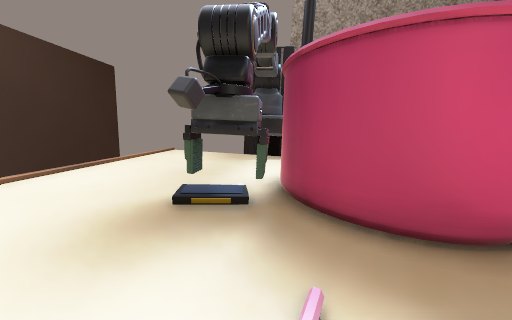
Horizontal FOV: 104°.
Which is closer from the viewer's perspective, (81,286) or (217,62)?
(81,286)

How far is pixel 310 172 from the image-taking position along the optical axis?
28.4 cm

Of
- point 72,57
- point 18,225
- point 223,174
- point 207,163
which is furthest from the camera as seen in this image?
point 72,57

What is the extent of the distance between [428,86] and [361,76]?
0.201 ft

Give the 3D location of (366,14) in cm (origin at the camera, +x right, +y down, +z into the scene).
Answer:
(74.4, -98.0, 134.6)

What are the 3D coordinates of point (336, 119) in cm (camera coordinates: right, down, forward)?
(9.9, -5.0, 24.6)

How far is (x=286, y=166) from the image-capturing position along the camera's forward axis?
0.345 metres

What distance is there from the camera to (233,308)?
0.128 meters

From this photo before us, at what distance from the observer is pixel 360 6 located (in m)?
1.343

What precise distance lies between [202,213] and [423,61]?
0.959 ft

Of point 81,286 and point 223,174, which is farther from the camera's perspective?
point 223,174

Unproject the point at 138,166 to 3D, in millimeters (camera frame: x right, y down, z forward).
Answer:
(-305, 17, 519)

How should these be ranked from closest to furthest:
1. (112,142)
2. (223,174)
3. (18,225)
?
(18,225) < (223,174) < (112,142)

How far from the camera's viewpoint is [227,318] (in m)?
0.121

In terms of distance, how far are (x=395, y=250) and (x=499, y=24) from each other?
0.221 m

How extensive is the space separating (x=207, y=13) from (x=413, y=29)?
228 millimetres

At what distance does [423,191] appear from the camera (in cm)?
20.8

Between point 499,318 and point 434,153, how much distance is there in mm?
131

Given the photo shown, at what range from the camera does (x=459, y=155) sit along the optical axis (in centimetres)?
19.5

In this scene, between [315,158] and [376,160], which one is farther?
[315,158]

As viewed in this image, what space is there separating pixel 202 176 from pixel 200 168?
0.128m

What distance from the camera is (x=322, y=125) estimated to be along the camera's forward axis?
0.857ft

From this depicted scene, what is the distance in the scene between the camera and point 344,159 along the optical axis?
0.243 metres
